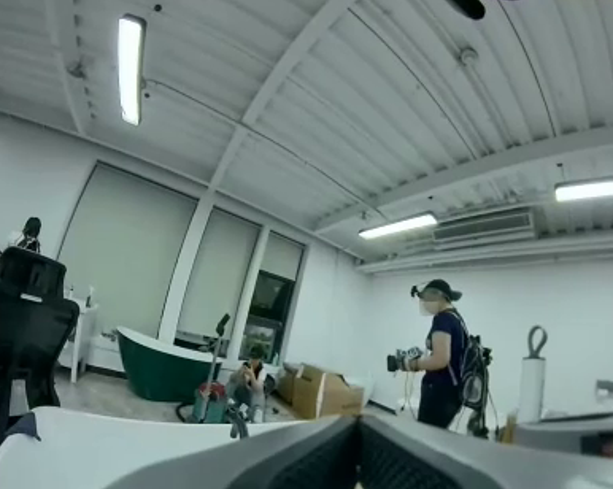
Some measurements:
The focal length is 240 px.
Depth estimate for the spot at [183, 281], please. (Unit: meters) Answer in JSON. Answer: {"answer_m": 3.016}
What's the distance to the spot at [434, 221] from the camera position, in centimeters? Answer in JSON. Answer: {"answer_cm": 238.6}
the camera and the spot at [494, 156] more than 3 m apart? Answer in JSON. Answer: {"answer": false}
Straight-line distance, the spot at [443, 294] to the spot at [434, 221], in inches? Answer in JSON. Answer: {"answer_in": 49.1}
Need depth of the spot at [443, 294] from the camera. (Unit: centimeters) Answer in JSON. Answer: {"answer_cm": 139.5}
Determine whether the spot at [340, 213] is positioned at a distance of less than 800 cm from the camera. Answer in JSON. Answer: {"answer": true}
